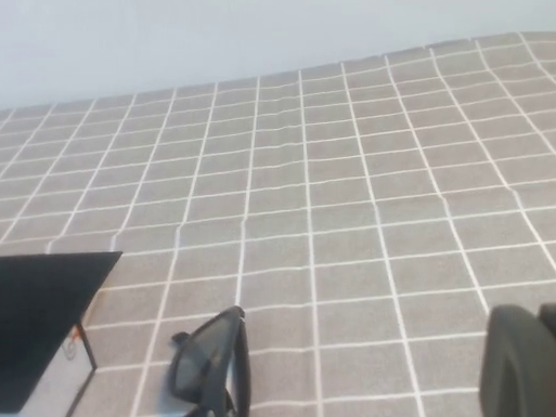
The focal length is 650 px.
Seen from the camera, which is farther off, the point at <67, 173> or the point at <517, 298>? Tell me briefly.
The point at <67, 173> is further away.
Relative to the camera, is the point at <59, 181> nearer than the case at <8, 331>? (Y/N)
N
what depth is the point at <432, 125> at
Answer in centimetres. No need to be exact. Tell me briefly.
Around 59 centimeters.
Calculate the distance from the case at <8, 331> to the point at <59, 181>. Answer in centimetres. No need to be exact. Tell me briefly.
Best guess: 26 centimeters.
